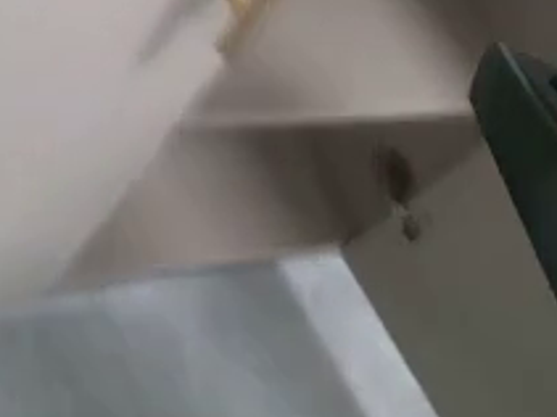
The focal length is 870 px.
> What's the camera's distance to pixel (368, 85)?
73.6cm
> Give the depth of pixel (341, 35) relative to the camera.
75.0cm
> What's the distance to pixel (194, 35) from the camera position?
46.1cm
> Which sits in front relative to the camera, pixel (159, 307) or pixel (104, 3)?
pixel (104, 3)
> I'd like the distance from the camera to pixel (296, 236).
98.0cm
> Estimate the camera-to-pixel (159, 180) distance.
90.7cm
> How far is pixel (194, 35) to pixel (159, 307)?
56.9cm
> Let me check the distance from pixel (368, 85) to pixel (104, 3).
37.1cm
